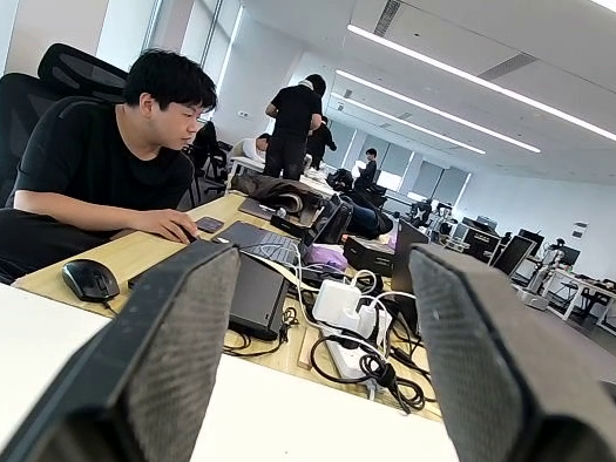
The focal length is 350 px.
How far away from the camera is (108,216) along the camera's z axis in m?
0.878

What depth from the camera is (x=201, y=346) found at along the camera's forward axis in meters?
0.076

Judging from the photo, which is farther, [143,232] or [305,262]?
[305,262]

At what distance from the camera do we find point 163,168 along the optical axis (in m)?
1.124

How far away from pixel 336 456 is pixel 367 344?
215 mm

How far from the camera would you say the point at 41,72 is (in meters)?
1.216

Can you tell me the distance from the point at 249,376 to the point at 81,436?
1.528 ft

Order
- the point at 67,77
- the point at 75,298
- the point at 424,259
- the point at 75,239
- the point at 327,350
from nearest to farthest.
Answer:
1. the point at 424,259
2. the point at 75,298
3. the point at 327,350
4. the point at 75,239
5. the point at 67,77

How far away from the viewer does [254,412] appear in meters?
0.419

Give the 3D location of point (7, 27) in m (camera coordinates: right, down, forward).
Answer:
(-0.957, -0.649, 1.185)

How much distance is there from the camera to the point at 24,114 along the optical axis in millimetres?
1202

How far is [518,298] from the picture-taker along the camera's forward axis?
0.206ft

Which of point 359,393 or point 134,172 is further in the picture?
point 134,172

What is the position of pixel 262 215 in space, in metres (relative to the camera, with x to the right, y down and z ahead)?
(-0.204, -0.071, 1.602)

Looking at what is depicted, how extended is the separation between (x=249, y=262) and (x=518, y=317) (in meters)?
0.832

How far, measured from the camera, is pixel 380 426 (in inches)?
18.47

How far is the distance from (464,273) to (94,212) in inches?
38.11

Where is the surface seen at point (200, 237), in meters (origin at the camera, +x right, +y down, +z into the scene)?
(-0.290, 0.018, 0.975)

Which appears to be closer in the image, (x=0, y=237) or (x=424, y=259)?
(x=424, y=259)

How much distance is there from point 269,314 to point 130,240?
0.389 meters

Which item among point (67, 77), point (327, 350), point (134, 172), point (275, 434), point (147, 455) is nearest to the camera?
point (147, 455)

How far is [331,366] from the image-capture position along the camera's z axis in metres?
0.585

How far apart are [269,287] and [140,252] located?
28.1 cm
